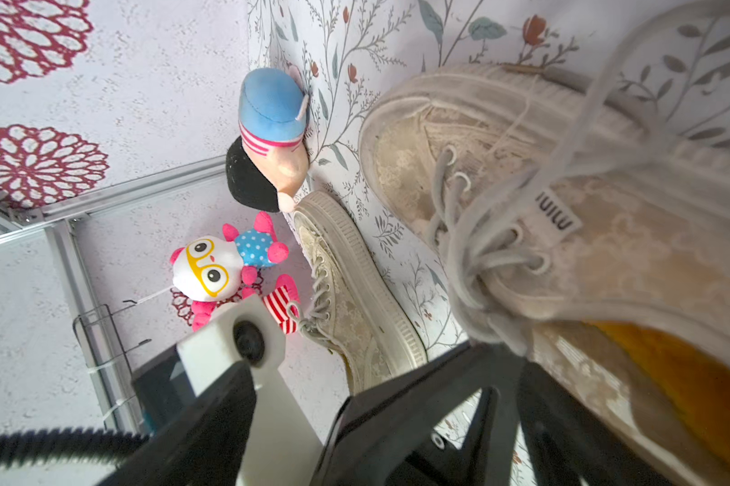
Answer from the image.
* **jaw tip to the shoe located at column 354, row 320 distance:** 0.255 m
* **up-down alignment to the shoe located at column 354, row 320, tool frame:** down by 0.168 m
